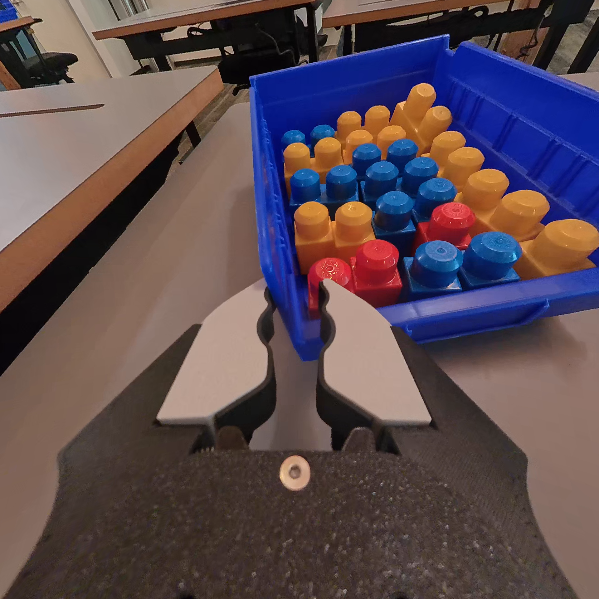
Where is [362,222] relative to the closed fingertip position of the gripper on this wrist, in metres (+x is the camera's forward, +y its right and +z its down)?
(0.031, 0.045, -0.044)

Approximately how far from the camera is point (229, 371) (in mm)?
74

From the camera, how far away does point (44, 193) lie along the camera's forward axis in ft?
0.860

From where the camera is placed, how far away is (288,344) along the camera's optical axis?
0.644ft

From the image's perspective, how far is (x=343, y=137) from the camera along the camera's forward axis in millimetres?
282

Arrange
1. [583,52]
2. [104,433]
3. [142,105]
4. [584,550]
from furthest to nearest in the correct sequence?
[583,52] > [142,105] > [584,550] > [104,433]

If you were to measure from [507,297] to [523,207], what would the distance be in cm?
7.9

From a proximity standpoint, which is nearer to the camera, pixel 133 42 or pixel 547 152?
pixel 547 152

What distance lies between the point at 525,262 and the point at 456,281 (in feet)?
0.175

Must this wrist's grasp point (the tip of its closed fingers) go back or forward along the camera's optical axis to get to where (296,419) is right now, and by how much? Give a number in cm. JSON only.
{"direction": "forward", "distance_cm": 2.1}

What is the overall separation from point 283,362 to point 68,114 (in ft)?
1.873

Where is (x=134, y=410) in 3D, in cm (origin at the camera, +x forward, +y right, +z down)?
(6.3, -4.2, 2.8)

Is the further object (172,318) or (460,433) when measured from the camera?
(172,318)

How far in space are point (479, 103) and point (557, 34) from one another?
188.5 cm

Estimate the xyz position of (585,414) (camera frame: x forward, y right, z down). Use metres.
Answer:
(0.146, 0.166, 0.067)

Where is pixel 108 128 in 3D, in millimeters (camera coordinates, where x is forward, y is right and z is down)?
(353, -268, -240)

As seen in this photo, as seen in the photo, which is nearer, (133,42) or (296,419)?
(296,419)

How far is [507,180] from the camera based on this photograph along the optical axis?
0.593 feet

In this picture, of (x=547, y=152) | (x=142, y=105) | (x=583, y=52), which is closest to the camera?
(x=547, y=152)

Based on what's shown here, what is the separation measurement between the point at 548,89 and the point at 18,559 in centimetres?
43.9

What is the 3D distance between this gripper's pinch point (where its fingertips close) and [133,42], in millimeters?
2097

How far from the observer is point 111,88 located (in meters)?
0.488

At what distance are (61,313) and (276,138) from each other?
297 mm

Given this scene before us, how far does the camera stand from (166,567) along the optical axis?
0.125 ft

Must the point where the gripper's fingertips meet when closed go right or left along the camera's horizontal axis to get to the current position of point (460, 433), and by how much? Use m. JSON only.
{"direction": "right", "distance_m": 0.040}

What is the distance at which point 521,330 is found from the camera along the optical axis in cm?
17.8

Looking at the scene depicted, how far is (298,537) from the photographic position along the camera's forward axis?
4.1cm
